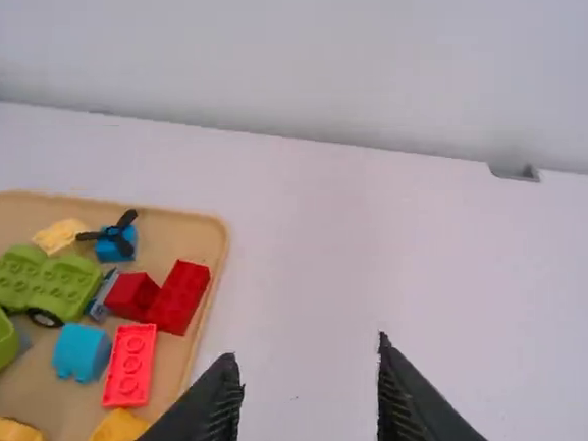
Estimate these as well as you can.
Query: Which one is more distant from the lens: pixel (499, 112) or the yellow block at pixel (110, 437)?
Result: Pixel (499, 112) is deeper.
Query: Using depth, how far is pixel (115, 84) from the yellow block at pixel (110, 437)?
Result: About 0.461m apart.
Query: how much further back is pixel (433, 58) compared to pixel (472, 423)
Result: 0.175m, approximately.
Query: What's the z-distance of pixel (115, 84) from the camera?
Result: The depth is 0.559m.
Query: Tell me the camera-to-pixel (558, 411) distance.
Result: 0.315m from the camera.
